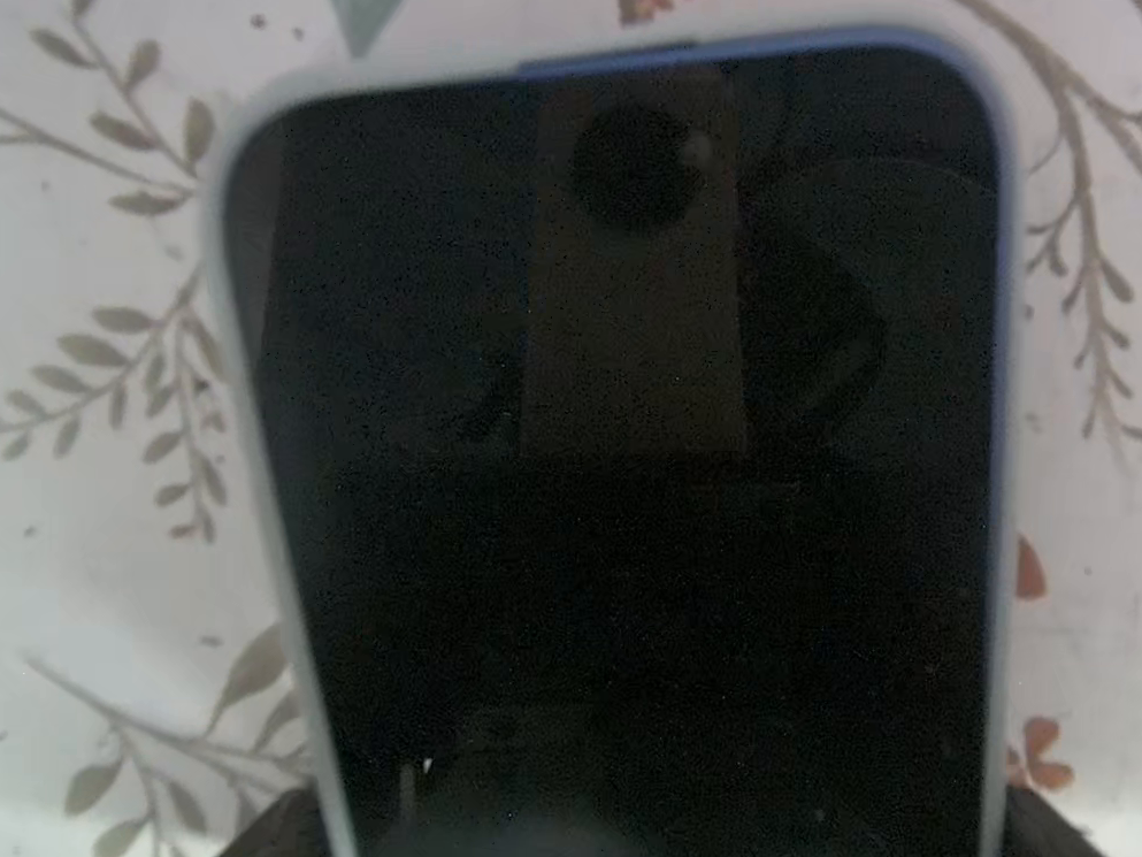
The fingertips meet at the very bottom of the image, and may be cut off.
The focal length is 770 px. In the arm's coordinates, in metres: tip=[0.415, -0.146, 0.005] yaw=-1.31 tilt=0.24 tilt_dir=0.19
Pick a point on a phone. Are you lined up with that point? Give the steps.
Phone: pixel (679, 456)
Spot straight below the gripper: (647, 795)
Error right in the picture: about 0.003 m
Error up in the picture: about 0.046 m
Picture right, in the arm's axes = (cos(yaw), sin(yaw)) = (cos(-1.31), sin(-1.31)) = (0.258, -0.966)
Picture up, in the arm's axes = (-sin(yaw), cos(yaw)) = (0.966, 0.258)
Move = error right * picture right + error up * picture up = 0.003 * (0.258, -0.966) + 0.046 * (0.966, 0.258) = (0.045, 0.009) m
Goal = tip + move = (0.415, -0.146) + (0.045, 0.009) = (0.460, -0.137) m
Distance to move = sqrt(0.045^2 + 0.009^2) = 0.046 m
Lined up (within 0.02 m)? 0.046 >= 0.02, so no
